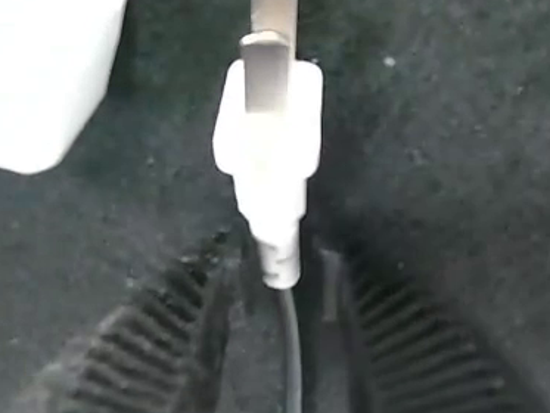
- Euclidean pixel (44, 245)–the white two-prong plug at (270, 126) (centimeters): 5.7
- further back: pixel (44, 245) or the white two-prong plug at (270, 126): pixel (44, 245)
- pixel (413, 285) z-depth (centimeters): 10.8
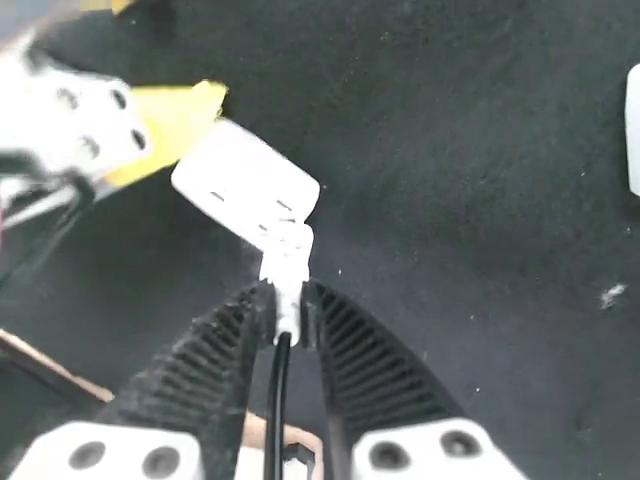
- Euclidean the white socket block at (245, 185)–pixel (248, 102) (centimeters): 3.0
- further back: pixel (534, 277) or the white socket block at (245, 185): pixel (534, 277)
- pixel (457, 99) z-depth (centimeters): 16.2
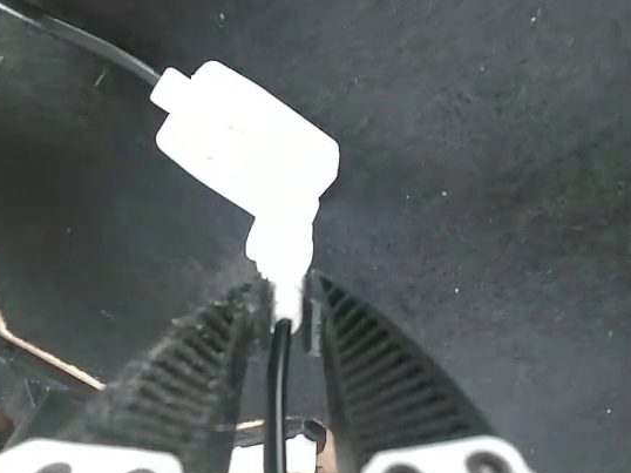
- Euclidean the white plug at (282, 251)–the white outlet socket at (246, 155) (centimeters): 2.9
- further back: the white outlet socket at (246, 155) or pixel (80, 136): pixel (80, 136)
- the white plug at (282, 251) z-depth (centimeters): 13.9
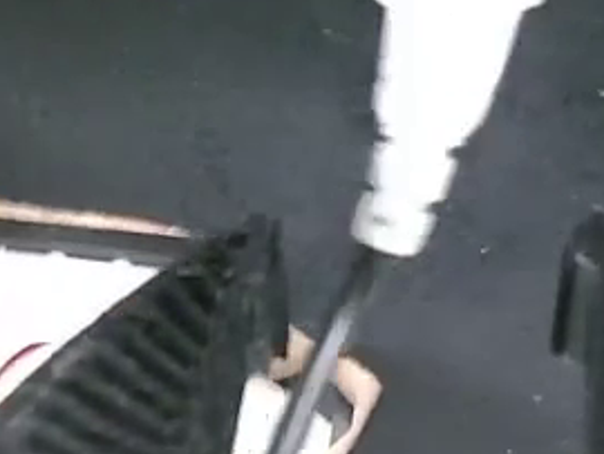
- Euclidean pixel (164, 450)–the white plug at (441, 72) (centimeters): 6.0
- further back: the white plug at (441, 72) or pixel (520, 128): pixel (520, 128)
- pixel (513, 448) z-depth (centimeters): 25.3
